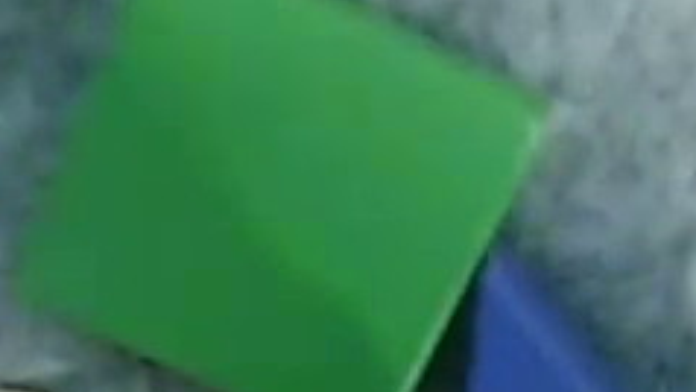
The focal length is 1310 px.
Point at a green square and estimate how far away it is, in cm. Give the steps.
Location: (282, 191)
Edge pixels: (82, 101), (470, 279)
Size in the image = sqrt((470 - 82)^2 + (279 - 101)^2) = 427 px
Actual size ≈ 3.5 cm
Depth = focal length * actual size / size in the image = 1310 * 3.5 / 427 = 10.7 cm
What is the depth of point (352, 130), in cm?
10.9
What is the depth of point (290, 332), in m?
0.114
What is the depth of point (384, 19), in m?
0.115
